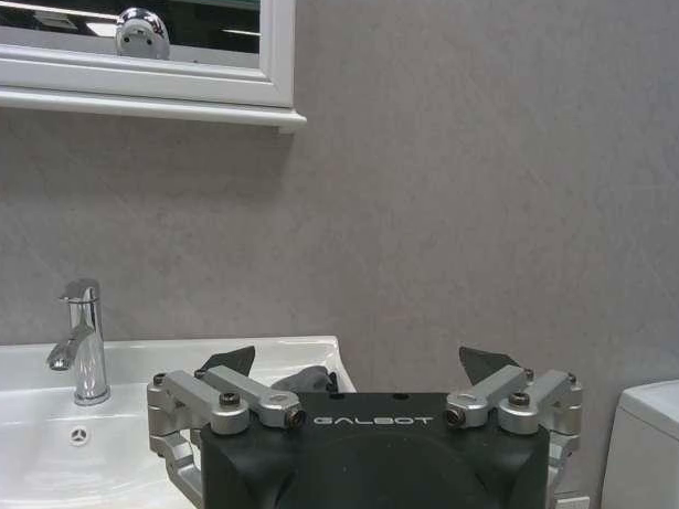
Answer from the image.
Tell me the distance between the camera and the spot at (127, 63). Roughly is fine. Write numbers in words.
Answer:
Fifty-seven centimetres
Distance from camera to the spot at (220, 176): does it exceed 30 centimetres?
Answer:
Yes
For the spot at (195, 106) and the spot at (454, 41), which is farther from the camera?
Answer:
The spot at (454, 41)
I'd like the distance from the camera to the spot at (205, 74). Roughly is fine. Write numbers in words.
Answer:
Fifty-nine centimetres
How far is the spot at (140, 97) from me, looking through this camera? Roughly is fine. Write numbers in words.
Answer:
Fifty-eight centimetres
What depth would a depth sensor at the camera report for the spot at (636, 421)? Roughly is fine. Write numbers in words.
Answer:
Ninety-four centimetres
